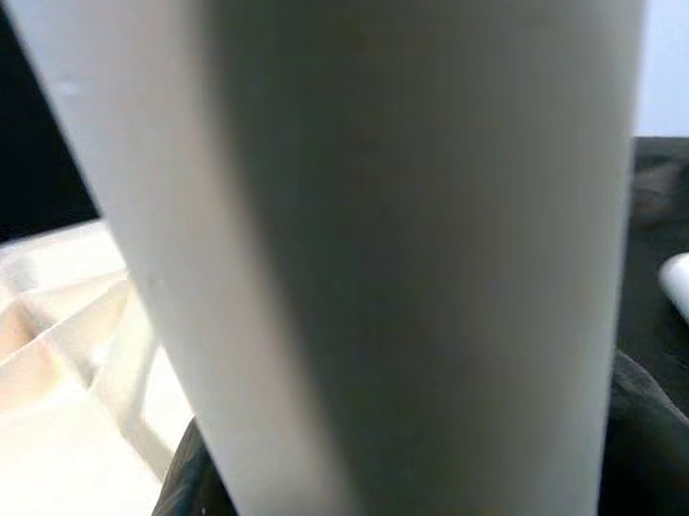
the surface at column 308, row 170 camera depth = 0.046 metres
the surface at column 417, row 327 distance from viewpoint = 0.050 metres
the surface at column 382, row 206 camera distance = 0.046 metres
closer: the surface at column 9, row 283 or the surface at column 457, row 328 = the surface at column 457, row 328
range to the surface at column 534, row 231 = 0.053 metres
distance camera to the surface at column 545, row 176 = 0.053 metres
